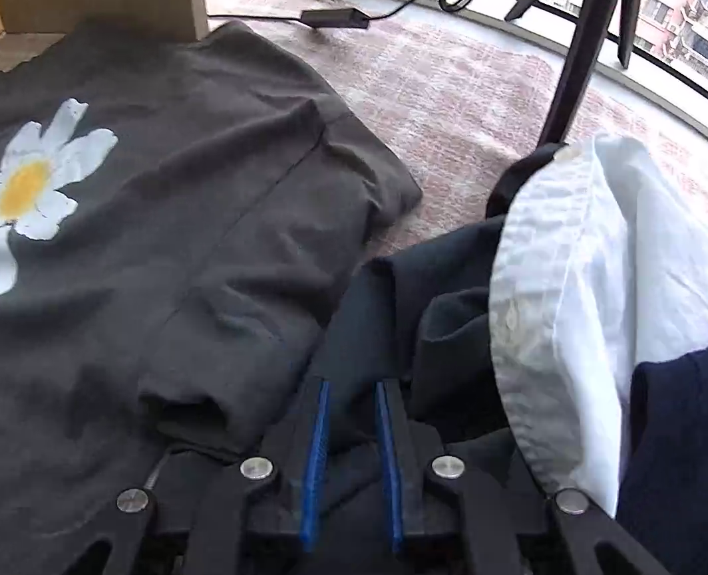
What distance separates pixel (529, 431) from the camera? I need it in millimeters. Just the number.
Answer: 90
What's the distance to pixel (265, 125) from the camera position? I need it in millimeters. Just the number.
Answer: 229
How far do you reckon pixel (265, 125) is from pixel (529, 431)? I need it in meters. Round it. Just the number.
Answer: 0.21
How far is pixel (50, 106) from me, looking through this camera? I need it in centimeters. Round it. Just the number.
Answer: 29
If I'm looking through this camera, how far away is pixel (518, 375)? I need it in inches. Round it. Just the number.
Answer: 4
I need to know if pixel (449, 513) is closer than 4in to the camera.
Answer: yes
